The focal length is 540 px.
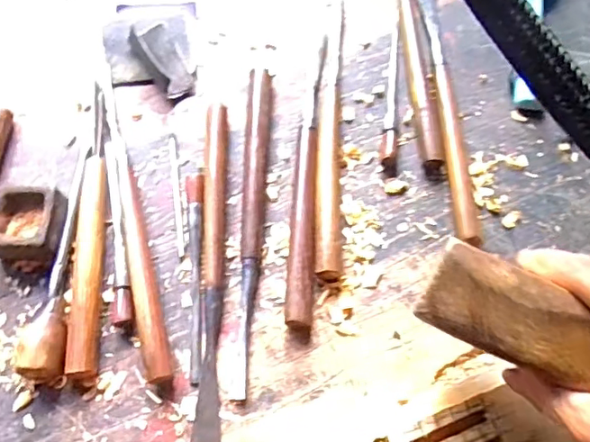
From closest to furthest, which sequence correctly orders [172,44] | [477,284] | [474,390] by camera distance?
[477,284] < [474,390] < [172,44]

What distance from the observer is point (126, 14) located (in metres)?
0.475

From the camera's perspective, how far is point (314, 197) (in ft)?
1.295

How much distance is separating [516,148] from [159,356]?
30.7cm

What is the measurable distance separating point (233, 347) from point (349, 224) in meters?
0.121

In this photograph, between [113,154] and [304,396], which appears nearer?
[304,396]

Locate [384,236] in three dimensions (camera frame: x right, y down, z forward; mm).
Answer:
(65, 11, 394)

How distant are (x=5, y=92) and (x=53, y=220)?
0.144 metres

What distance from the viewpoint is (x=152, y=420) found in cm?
34.1

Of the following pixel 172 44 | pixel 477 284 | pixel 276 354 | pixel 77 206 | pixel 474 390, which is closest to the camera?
pixel 477 284

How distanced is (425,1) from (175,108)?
23.6 cm

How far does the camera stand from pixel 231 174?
0.414 meters

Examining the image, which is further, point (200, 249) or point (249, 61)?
point (249, 61)

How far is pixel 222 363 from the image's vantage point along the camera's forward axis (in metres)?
0.354

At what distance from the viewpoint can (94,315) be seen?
0.359 m

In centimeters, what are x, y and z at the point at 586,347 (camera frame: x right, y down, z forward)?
(13.5, 5.9, 24.8)

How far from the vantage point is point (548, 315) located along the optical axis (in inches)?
9.89

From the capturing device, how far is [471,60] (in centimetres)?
46.1

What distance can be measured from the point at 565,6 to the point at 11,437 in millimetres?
546

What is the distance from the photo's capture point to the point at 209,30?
47.2 cm

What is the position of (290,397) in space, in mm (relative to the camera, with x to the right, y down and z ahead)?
(-3, 114, 346)

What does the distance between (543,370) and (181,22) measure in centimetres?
38.9

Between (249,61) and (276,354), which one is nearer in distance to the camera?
(276,354)
